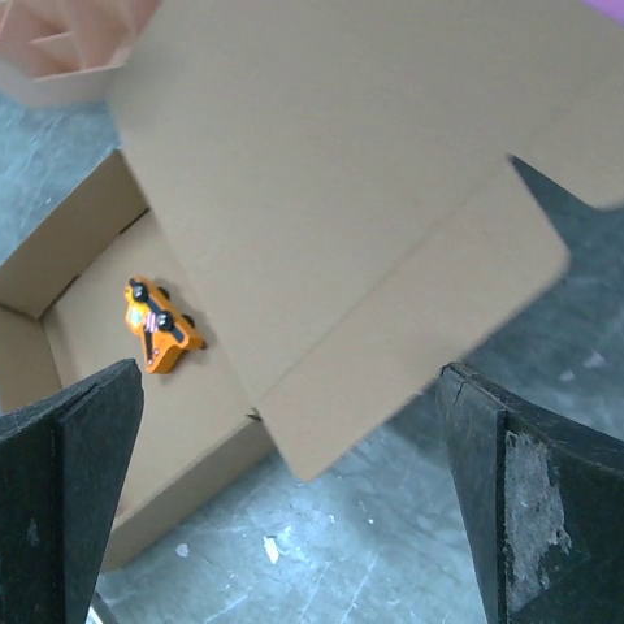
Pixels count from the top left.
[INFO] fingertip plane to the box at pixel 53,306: 225 mm
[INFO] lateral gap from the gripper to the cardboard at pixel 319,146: 7 mm to the right
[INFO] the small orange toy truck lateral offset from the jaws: 104 mm to the left
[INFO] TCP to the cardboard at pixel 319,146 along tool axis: 163 mm
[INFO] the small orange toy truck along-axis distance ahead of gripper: 146 mm
